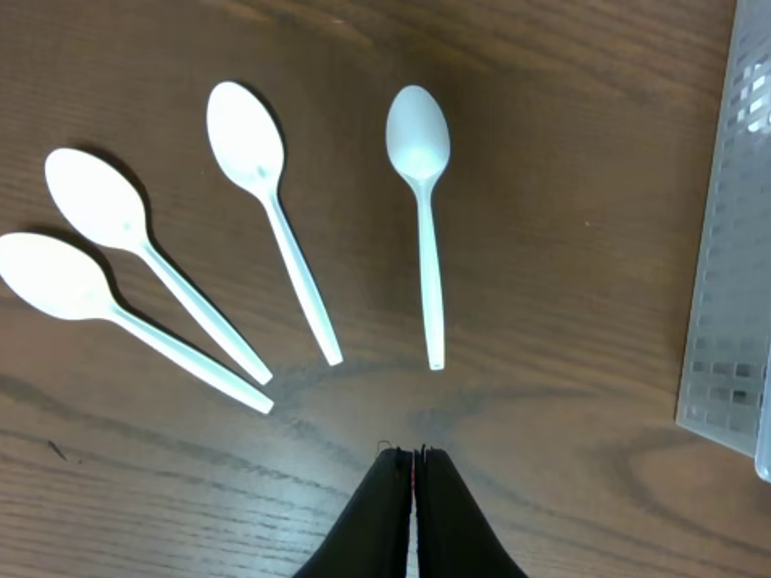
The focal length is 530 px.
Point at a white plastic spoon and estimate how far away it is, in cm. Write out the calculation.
Position in the image: (97, 196)
Edges: (51, 153), (272, 375)
Size in the image = √((272 − 51)² + (375 − 153)²) = 313 px
Real size ≈ 17.3 cm
Depth = focal length × real size ÷ size in the image = 530 × 17.3 ÷ 313 = 29.3 cm
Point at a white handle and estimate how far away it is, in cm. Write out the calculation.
Position in the image: (200, 365)
Edges: (113, 313), (270, 407)
Size in the image = √((270 − 113)² + (407 − 313)²) = 183 px
Real size ≈ 10.1 cm
Depth = focal length × real size ÷ size in the image = 530 × 10.1 ÷ 183 = 29.3 cm
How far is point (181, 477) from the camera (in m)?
0.29
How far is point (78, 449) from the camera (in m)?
0.28
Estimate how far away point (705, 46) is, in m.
0.33
